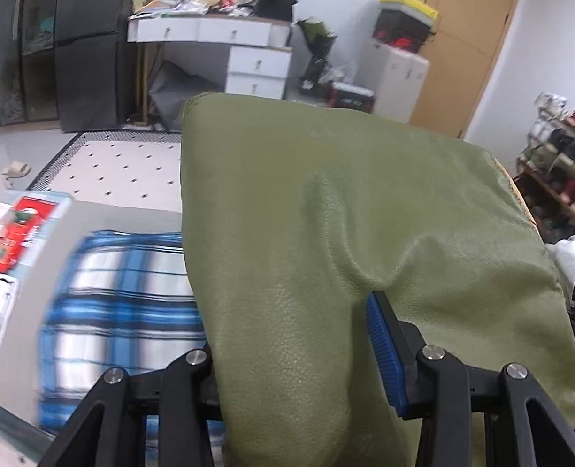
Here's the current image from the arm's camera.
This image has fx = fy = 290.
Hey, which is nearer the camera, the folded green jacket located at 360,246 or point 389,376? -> Point 389,376
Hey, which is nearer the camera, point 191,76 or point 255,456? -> Point 255,456
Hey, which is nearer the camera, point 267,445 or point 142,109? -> Point 267,445
